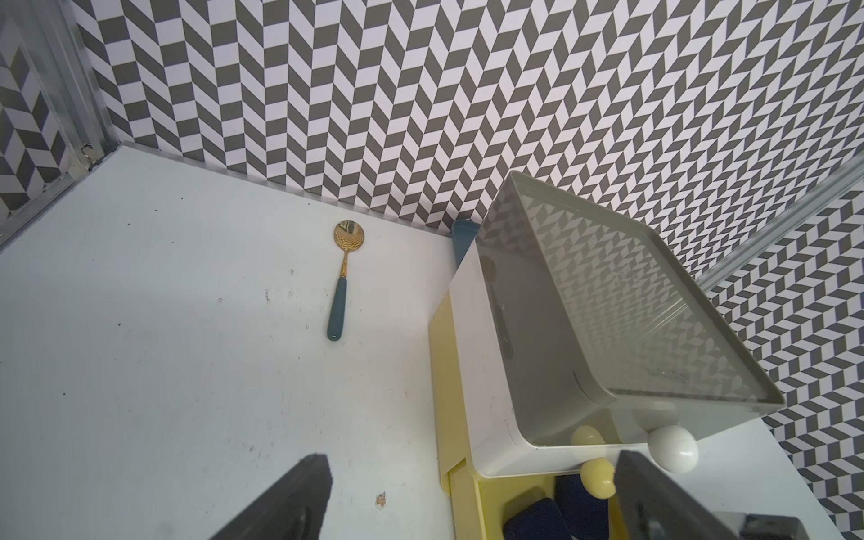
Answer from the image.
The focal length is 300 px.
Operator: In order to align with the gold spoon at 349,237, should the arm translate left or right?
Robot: left
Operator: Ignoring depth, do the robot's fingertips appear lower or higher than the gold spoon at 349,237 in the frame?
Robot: lower
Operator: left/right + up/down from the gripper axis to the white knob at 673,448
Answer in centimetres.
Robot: right by 14.1 centimetres, down by 9.0 centimetres
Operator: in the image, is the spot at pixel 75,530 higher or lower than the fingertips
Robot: lower
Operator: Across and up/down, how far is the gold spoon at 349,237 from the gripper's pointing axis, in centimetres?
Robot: left by 15.7 centimetres, down by 4.7 centimetres
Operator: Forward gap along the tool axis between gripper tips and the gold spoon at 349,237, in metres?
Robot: 0.358 metres
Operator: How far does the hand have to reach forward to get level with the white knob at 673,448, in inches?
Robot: 2.8 inches
